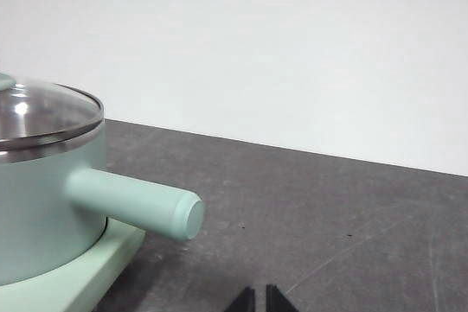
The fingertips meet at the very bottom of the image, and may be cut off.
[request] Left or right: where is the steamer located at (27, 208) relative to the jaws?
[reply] left
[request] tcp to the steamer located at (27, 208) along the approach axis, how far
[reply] approximately 110 millimeters
